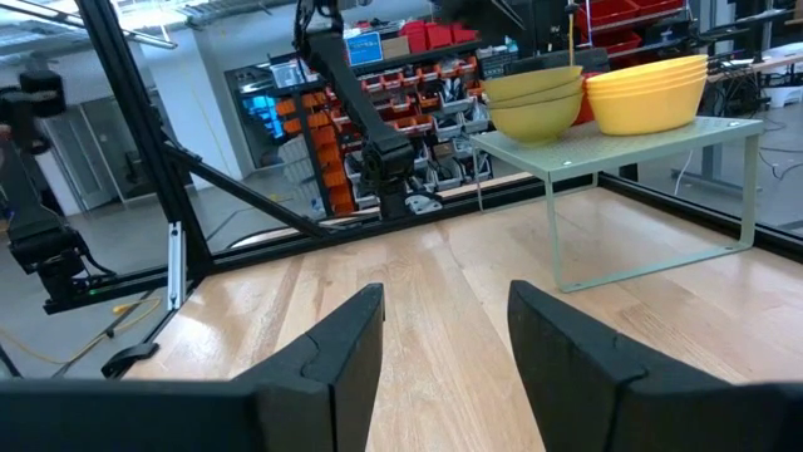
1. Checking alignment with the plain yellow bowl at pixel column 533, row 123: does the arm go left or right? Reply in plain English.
Easy: right.
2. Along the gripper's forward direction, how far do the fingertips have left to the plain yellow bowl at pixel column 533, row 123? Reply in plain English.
39.6 centimetres in the pointing direction.
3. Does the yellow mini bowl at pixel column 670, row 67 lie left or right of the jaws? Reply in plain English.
It's right for the yellow mini bowl at pixel column 670, row 67.
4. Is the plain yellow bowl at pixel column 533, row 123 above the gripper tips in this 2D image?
Yes.
